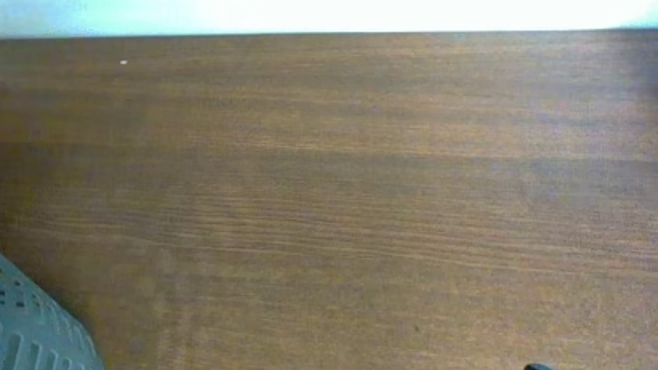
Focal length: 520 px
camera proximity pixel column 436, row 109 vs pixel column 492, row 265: pixel column 492, row 265
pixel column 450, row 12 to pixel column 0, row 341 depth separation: 30.0 centimeters
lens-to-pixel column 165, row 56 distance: 58.1 centimeters
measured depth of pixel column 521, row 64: 53.6 centimeters
